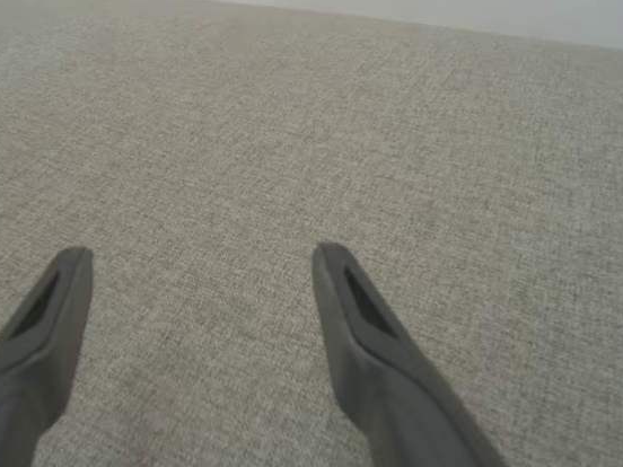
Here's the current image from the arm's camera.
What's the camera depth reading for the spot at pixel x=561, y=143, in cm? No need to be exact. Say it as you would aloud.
twenty-one centimetres

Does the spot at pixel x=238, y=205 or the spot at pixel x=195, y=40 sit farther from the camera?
the spot at pixel x=195, y=40

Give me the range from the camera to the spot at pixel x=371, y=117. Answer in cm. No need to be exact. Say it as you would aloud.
twenty-three centimetres

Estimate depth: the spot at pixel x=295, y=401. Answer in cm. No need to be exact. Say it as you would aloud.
thirteen centimetres

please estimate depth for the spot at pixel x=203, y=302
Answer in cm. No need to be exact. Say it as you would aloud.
fifteen centimetres

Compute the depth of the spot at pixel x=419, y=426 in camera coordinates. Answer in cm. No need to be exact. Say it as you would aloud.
seven centimetres

